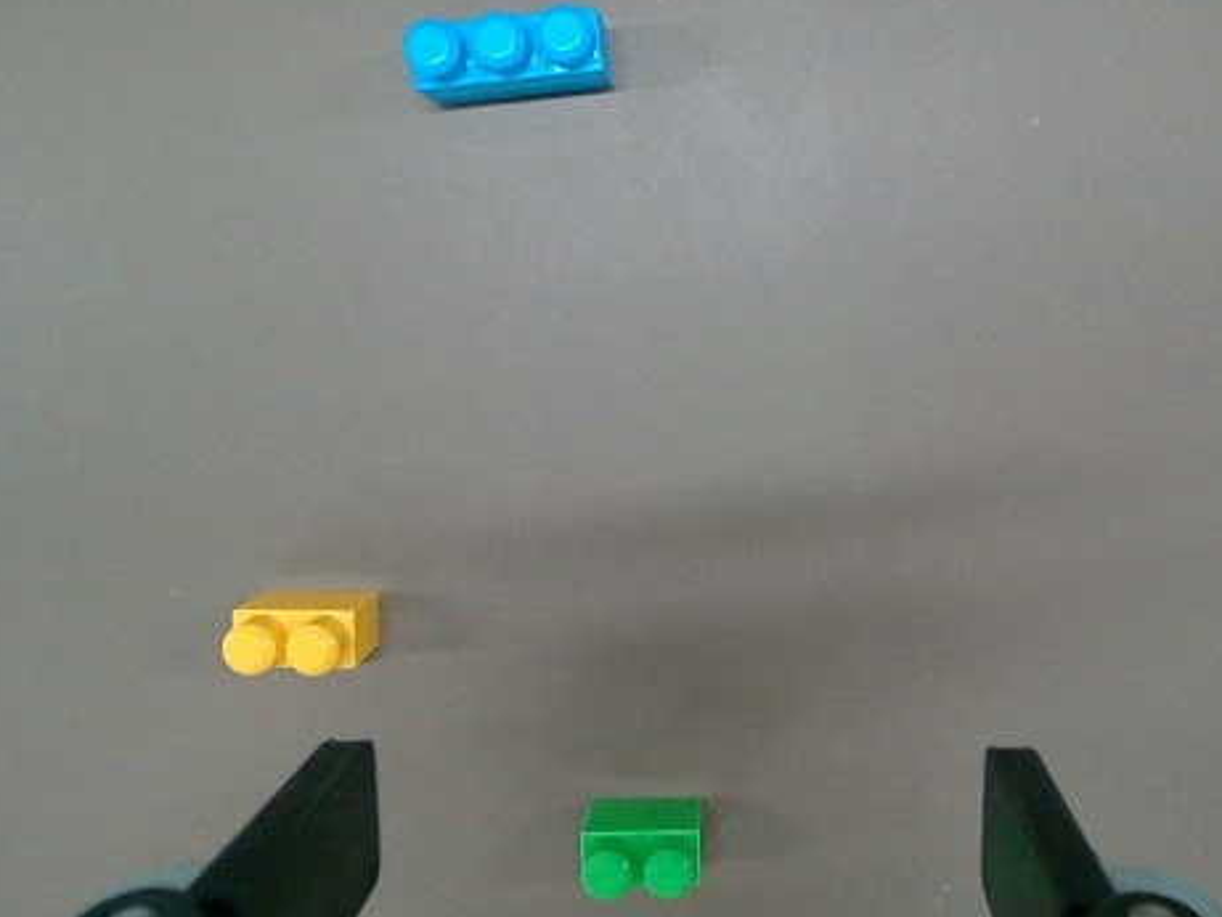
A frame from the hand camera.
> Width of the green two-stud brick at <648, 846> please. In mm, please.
63
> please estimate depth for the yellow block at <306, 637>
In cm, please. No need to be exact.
51
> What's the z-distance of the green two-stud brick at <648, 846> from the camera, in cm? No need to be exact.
53
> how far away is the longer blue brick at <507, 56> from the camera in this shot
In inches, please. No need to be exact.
19
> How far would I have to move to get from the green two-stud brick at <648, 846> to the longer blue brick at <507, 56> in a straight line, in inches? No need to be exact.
16
